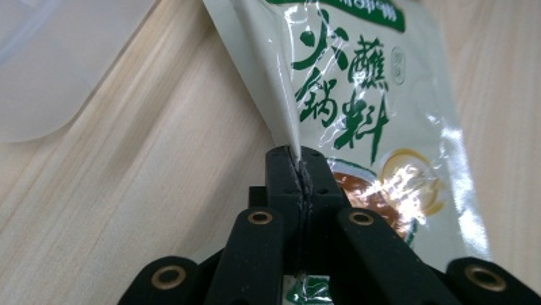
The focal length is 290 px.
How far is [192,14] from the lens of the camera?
0.146 metres

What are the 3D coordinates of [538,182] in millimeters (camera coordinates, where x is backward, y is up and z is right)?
(-144, -15, 131)

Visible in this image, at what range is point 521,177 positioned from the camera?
0.144m

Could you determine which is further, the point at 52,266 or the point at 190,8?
the point at 190,8

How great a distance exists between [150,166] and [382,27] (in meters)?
0.111

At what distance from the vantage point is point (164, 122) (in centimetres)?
12.6

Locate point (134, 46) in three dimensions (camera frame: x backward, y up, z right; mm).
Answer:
(-135, 49, -63)

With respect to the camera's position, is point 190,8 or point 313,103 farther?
point 190,8

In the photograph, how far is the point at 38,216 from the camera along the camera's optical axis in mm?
106

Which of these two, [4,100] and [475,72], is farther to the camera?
[475,72]

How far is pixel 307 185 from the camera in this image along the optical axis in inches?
3.31

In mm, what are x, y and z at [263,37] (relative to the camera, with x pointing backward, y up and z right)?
(-95, 37, -2)

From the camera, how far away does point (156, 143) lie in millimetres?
122

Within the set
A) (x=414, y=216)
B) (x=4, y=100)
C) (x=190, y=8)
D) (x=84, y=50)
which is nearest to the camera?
(x=4, y=100)

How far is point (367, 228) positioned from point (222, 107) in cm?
8.7

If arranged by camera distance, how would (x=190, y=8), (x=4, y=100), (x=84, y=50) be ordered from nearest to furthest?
(x=4, y=100)
(x=84, y=50)
(x=190, y=8)

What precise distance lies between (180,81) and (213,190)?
53 millimetres

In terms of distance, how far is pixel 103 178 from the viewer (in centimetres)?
11.4

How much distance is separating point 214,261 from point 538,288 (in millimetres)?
144

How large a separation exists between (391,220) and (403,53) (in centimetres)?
7.5

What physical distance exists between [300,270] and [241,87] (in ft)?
0.286

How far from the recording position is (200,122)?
0.128 meters

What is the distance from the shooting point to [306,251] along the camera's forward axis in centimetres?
8.0
